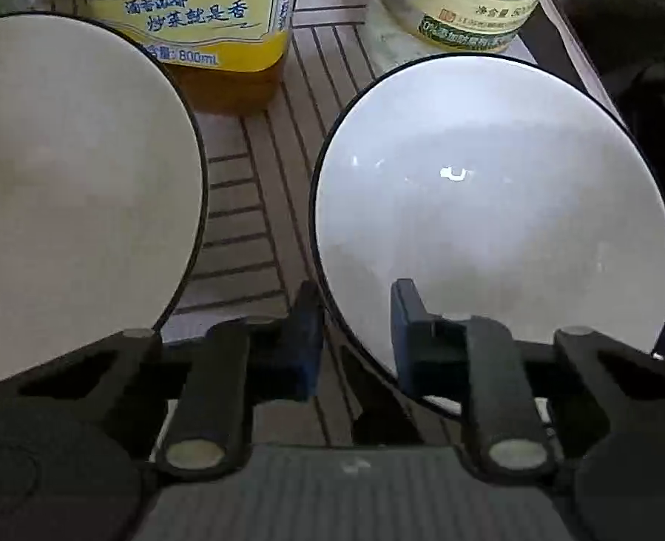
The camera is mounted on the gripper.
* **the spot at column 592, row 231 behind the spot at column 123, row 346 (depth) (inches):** 3.6
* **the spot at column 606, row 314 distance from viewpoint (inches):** 6.8
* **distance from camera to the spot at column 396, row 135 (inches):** 6.9
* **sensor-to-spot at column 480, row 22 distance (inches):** 7.4
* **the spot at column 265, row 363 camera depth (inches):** 3.9
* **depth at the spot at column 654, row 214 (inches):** 6.7
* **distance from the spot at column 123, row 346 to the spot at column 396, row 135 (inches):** 4.5
